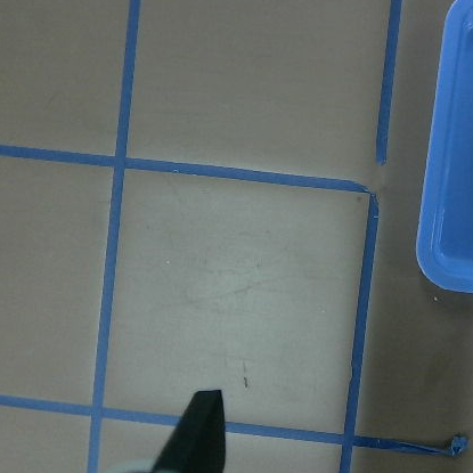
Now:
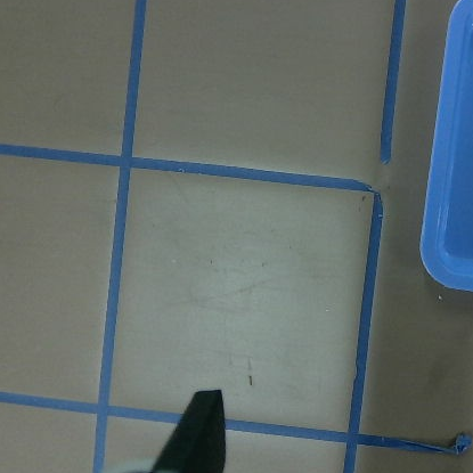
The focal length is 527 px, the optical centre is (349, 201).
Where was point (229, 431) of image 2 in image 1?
[227, 432]
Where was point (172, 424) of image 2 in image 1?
[168, 426]
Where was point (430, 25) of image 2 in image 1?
[426, 26]
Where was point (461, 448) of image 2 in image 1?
[456, 449]
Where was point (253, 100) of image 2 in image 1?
[248, 101]
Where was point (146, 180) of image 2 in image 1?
[140, 181]
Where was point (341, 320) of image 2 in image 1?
[336, 322]
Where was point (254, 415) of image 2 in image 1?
[249, 417]
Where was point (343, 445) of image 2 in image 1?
[339, 446]
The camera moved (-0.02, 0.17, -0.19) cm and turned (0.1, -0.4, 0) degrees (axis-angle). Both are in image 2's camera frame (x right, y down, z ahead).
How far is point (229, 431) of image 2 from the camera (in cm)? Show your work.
Match in image 1: (227, 432)
Lens distortion: small
Corrected for the turn = (227, 432) rotated by (-0.1, 0.4, 0) degrees = (231, 433)
Parallax in x = 231 - 229 = 2 px, too small to triangulate
Depth ~ 50.5 cm
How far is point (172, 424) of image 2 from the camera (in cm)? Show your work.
Match in image 1: (168, 426)
Lens distortion: small
Corrected for the turn = (168, 426) rotated by (-0.1, 0.4, 0) degrees = (172, 427)
Parallax in y = 427 - 424 = 3 px, too small to triangulate
Depth ~ 50.6 cm
